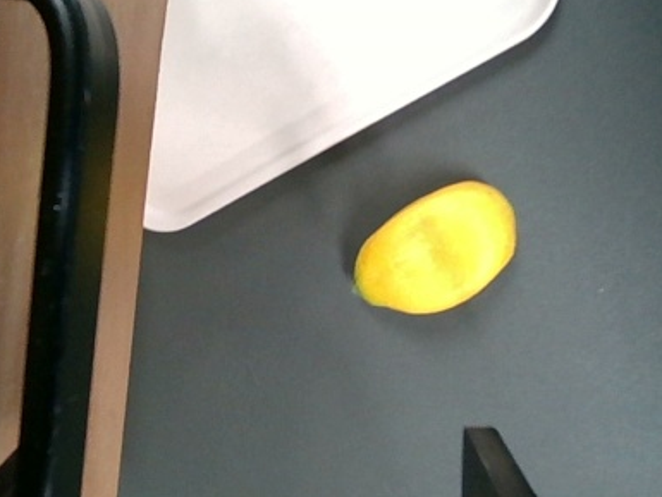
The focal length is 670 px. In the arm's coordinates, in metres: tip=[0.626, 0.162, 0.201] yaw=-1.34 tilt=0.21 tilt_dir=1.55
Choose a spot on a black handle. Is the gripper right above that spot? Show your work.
Black handle: pixel (81, 121)
Spot straight below the gripper: (359, 288)
Gap right in the picture ≈ -0.014 m
Gap up in the picture ≈ 0.072 m
Picture right, in the arm's axes = (cos(yaw), sin(yaw)) = (cos(-1.34), sin(-1.34)) = (0.229, -0.973)
Picture up, in the arm's axes = (-sin(yaw), cos(yaw)) = (0.973, 0.229)
Move = gap right × picture right + gap up × picture up = -0.014 × (0.229, -0.973) + 0.072 × (0.973, 0.229) = (0.067, 0.030) m
New position = tip + move = (0.626, 0.162) + (0.067, 0.030) = (0.693, 0.192) m
Length of the move = √(0.067² + 0.030²) = 0.073 m
Lined up (within 0.02 m)? 0.073 ≥ 0.02, so no
